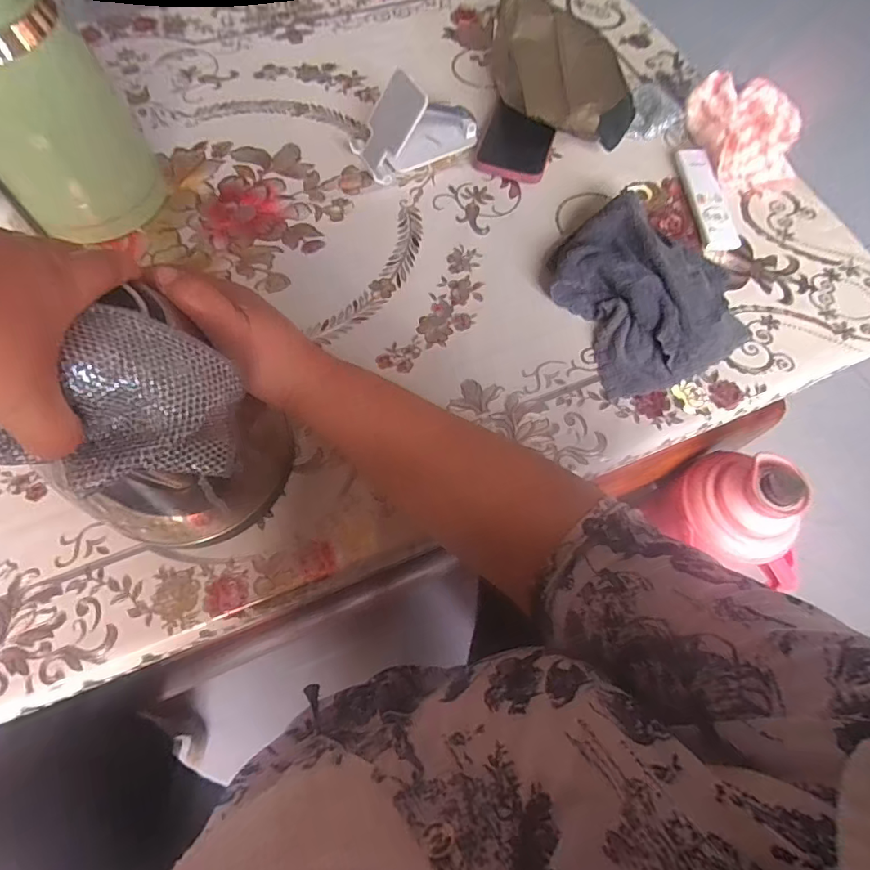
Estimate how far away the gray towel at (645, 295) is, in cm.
48.5
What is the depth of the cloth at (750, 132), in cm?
57.2
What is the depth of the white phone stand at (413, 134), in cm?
54.3
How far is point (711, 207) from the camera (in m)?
0.544
